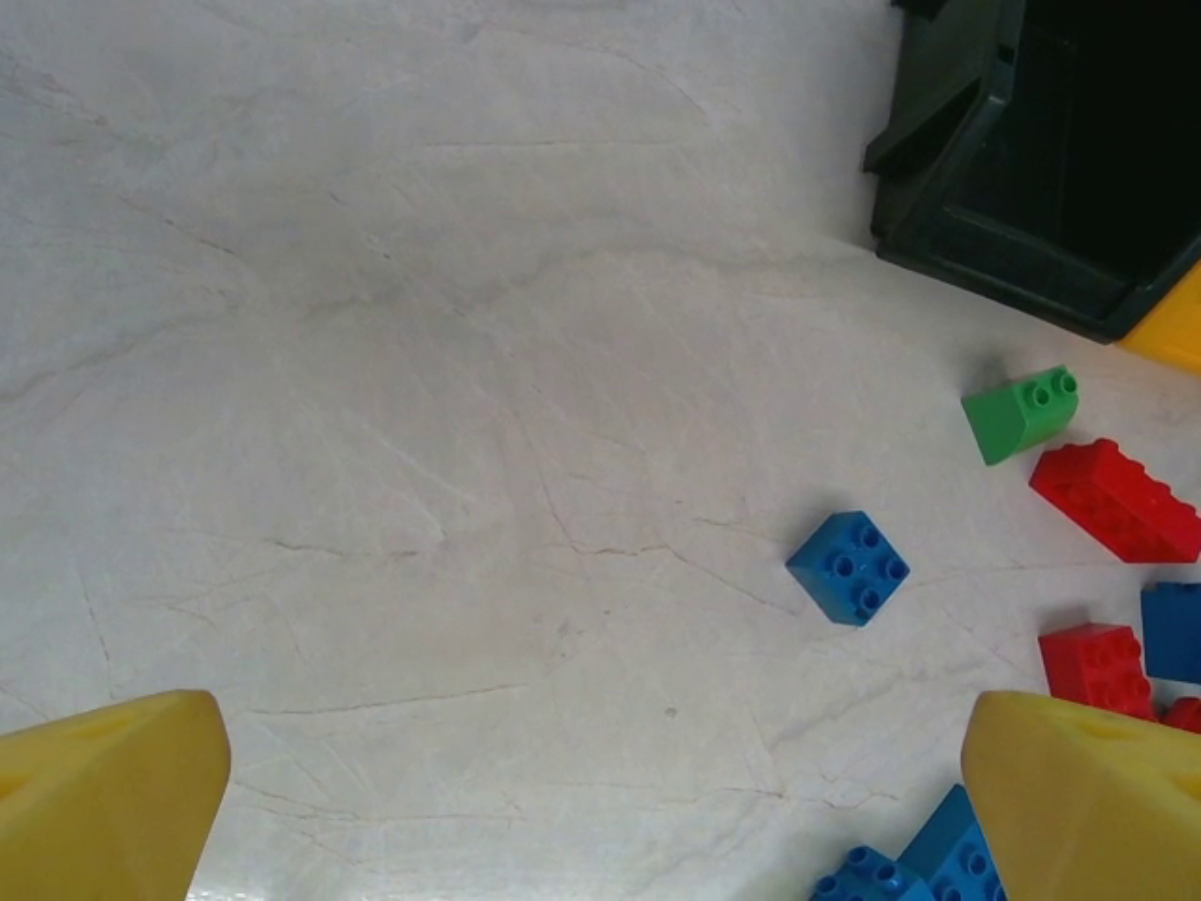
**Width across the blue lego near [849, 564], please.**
0.036m, roughly.

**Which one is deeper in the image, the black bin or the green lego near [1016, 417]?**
The black bin.

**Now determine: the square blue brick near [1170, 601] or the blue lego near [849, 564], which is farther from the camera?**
It's the square blue brick.

